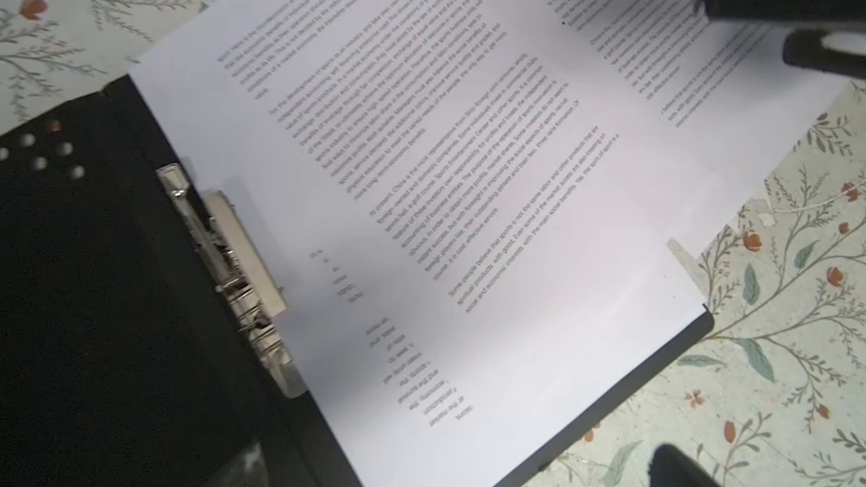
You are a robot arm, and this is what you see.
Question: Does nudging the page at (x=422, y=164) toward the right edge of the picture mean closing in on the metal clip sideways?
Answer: no

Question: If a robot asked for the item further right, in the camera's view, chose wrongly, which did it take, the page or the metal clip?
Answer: the metal clip

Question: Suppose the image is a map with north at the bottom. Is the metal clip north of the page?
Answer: yes

